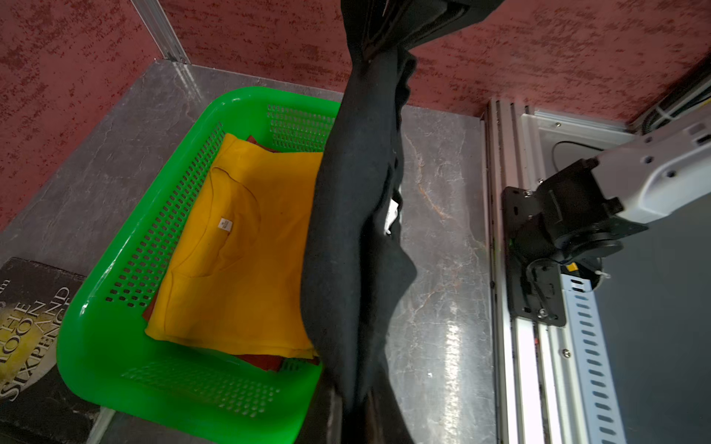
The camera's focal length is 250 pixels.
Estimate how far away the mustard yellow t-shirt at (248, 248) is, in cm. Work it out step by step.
True size ≈ 26.5 cm
Opposite edges: (227, 353), (269, 152)
Apparent size = sqrt((269 - 227)^2 + (353 - 152)^2) = 205 px
Depth = focal length * true size / apparent size = 250 * 26.5 / 205 = 32.3 cm
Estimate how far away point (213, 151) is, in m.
0.358
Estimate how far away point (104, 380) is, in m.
0.211
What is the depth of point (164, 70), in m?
0.537
